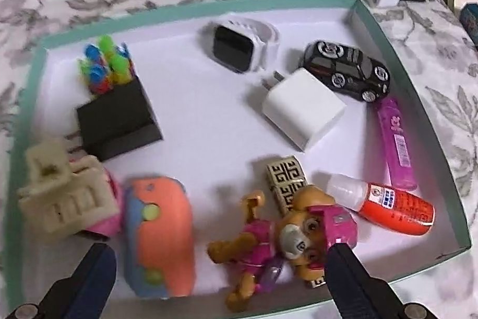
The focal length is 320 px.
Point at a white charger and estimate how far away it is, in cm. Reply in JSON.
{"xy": [303, 109], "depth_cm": 19.8}
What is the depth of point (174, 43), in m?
0.261
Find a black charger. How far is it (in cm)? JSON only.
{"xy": [120, 125], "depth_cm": 19.7}
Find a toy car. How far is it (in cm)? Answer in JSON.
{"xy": [350, 70], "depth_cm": 21.1}
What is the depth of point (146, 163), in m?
0.215
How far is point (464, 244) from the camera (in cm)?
15.8
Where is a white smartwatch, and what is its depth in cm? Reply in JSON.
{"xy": [240, 44], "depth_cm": 22.3}
